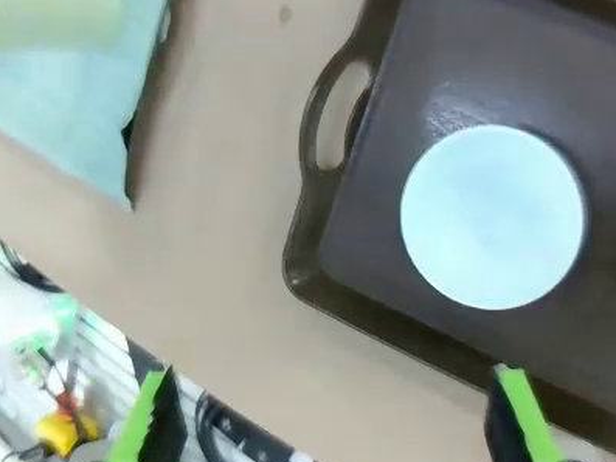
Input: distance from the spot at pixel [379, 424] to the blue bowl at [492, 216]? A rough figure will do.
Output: Approx. 220 mm
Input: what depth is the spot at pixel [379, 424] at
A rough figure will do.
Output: Approx. 456 mm
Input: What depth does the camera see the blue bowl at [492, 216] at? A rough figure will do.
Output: Approx. 329 mm
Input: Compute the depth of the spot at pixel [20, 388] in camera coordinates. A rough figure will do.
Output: Approx. 942 mm
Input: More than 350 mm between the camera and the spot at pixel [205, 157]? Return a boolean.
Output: True
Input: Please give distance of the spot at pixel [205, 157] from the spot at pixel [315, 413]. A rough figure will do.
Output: Approx. 246 mm
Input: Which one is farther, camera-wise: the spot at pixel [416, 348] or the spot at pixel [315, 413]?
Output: The spot at pixel [315, 413]
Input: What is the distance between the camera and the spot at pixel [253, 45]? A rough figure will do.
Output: Approx. 446 mm
